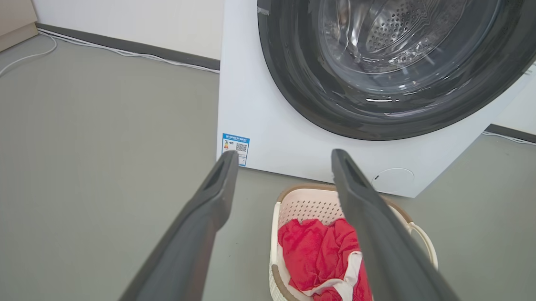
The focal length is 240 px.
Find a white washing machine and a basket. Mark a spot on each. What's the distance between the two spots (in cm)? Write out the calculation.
White washing machine: pixel (383, 47), depth ≈ 46.9 cm
Basket: pixel (309, 201), depth ≈ 54.7 cm
Offset across the image ≈ 35.8 cm
Depth offset = 54.7 - 46.9 = 7.8 cm
Total distance = sqrt(offset across the image^2 + depth offset^2) = sqrt(35.8^2 + 7.8^2) = 36.6 cm
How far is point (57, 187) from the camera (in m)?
0.530
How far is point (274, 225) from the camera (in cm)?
41.7
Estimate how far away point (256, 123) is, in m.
0.570
